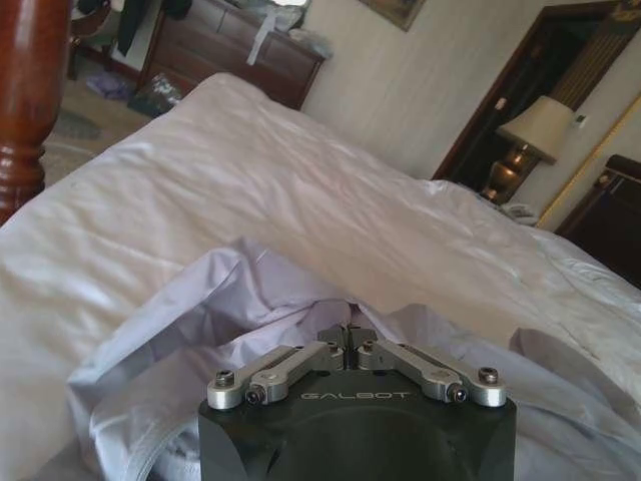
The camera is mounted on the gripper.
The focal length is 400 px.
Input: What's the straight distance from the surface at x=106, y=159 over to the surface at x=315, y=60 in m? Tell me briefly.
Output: I'd say 2.744 m.
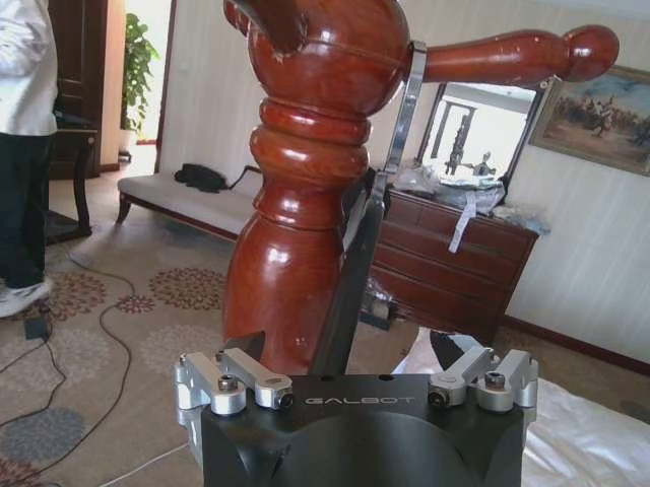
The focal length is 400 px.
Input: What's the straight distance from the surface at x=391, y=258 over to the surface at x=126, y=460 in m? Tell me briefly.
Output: I'd say 2.070 m.
